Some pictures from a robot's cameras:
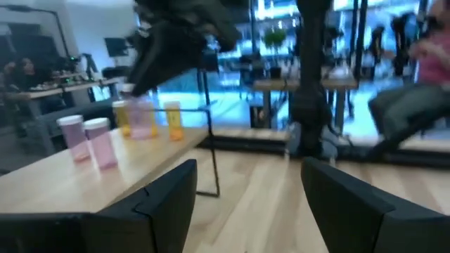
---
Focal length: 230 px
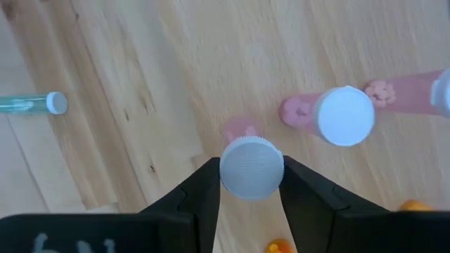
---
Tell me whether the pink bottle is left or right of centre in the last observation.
right
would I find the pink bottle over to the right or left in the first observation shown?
left
